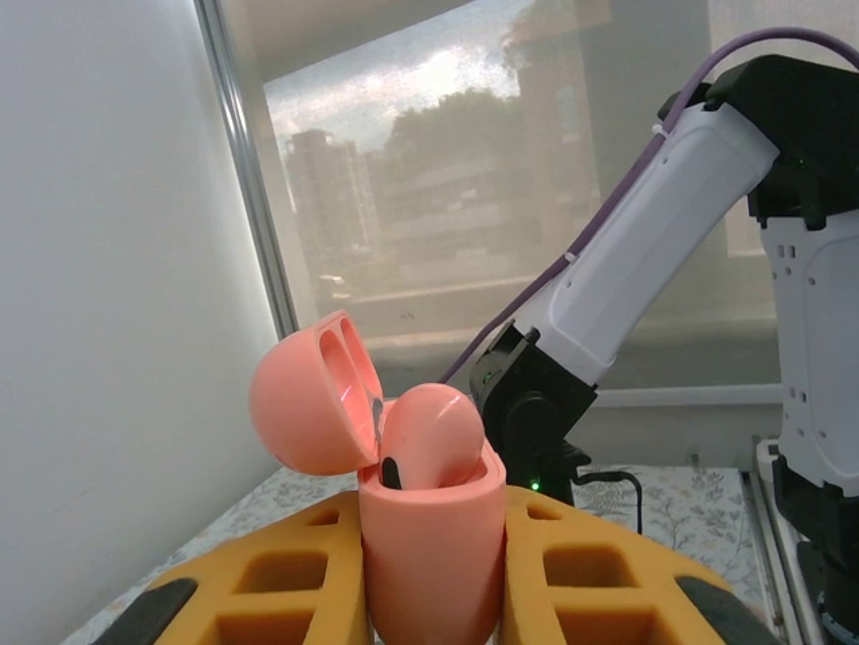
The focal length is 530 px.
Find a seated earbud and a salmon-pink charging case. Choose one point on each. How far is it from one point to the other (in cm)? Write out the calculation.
Seated earbud: at (431, 449), depth ≈ 7.3 cm
Salmon-pink charging case: at (434, 540), depth ≈ 6.6 cm
Gap across the image ≈ 1.0 cm
Depth gap = 7.3 − 6.6 = 0.7 cm
Total distance = √(gap across the image² + depth gap²) = √(1.0² + 0.7²) = 1.2 cm
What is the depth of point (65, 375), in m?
0.656
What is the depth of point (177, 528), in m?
0.778
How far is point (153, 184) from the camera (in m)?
0.786
